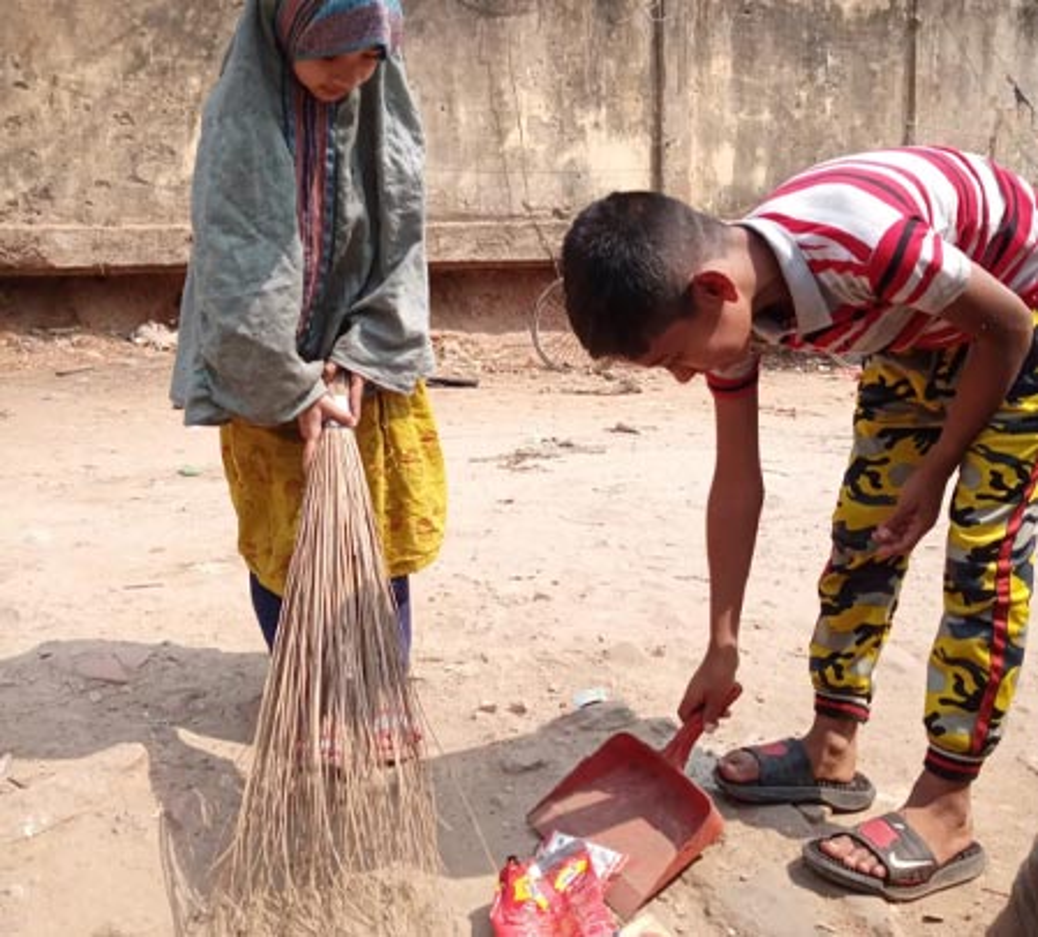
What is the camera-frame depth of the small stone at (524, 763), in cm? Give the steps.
Opposite edges: (500, 764), (547, 764)
Actual size parallel to the image plane ~ 9.3 cm
Size in pixels = 547 - 500 = 47 px
Focal length ~ 1190 px
Distance = focal length * actual size / size in pixels = 1190 * 9.3 / 47 = 235.5 cm
